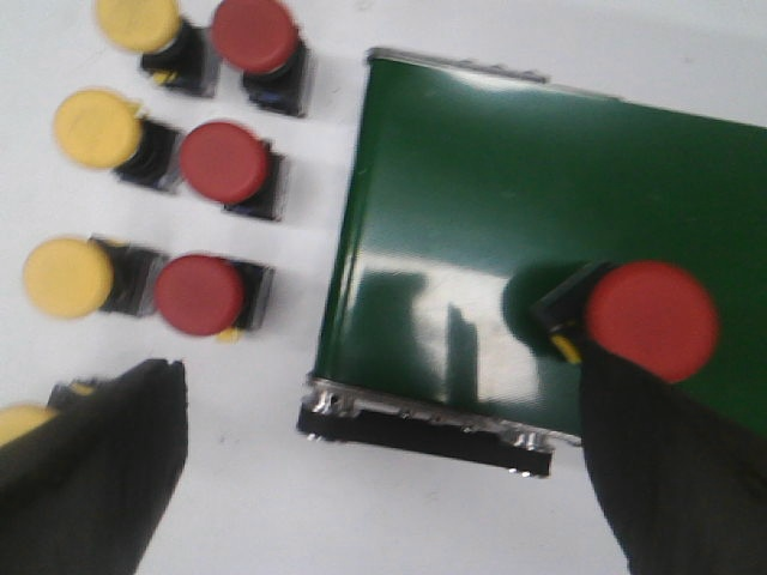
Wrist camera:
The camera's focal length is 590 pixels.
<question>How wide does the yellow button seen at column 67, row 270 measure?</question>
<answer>3.8 centimetres.</answer>
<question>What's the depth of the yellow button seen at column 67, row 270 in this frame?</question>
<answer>26.0 centimetres.</answer>
